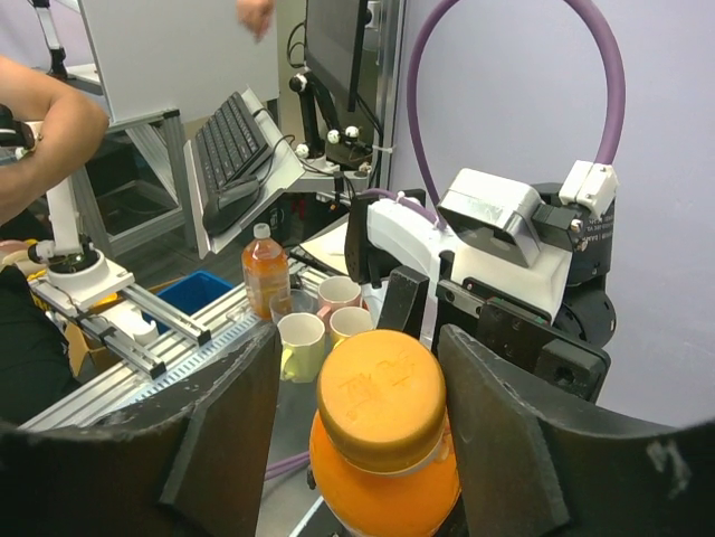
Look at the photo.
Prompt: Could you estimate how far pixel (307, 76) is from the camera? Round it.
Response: Pixel (307, 76) has a depth from the camera of 131 cm.

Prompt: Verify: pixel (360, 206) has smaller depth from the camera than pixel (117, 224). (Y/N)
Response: Y.

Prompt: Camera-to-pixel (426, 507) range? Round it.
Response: From the viewpoint of this photo, pixel (426, 507) is 15 cm away.

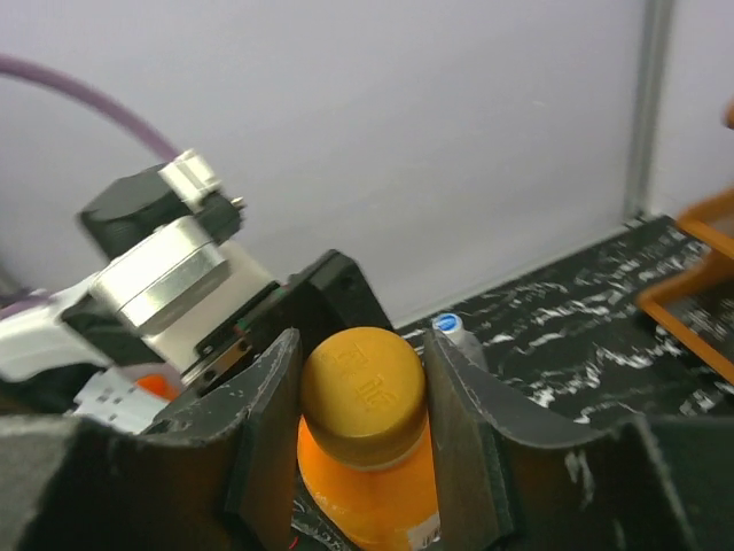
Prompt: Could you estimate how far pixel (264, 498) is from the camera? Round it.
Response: Pixel (264, 498) has a depth from the camera of 8 cm.

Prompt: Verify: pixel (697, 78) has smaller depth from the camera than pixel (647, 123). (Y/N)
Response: Y.

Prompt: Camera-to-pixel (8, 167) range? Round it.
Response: From the viewpoint of this photo, pixel (8, 167) is 56 cm away.

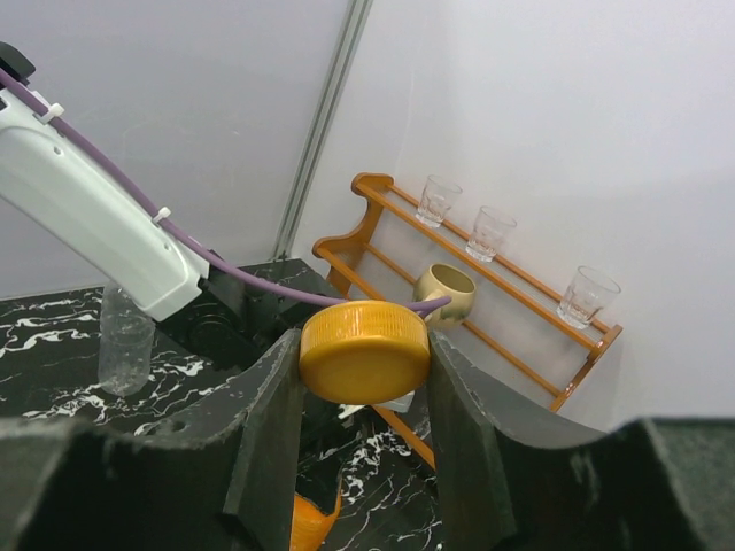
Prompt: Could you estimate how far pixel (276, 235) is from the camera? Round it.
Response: Pixel (276, 235) has a depth from the camera of 110 cm.

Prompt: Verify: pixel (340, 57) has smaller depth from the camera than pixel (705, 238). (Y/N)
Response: N.

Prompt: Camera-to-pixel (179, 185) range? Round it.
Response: From the viewpoint of this photo, pixel (179, 185) is 85 cm away.

